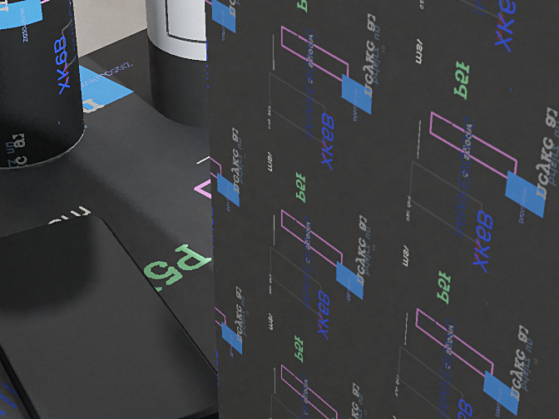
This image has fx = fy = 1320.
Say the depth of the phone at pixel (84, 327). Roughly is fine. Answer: roughly 54 cm
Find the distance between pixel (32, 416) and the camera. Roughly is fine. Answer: roughly 50 cm
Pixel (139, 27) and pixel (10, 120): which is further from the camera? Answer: pixel (139, 27)
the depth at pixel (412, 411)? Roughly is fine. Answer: roughly 33 cm
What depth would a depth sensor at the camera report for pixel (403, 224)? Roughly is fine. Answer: roughly 31 cm
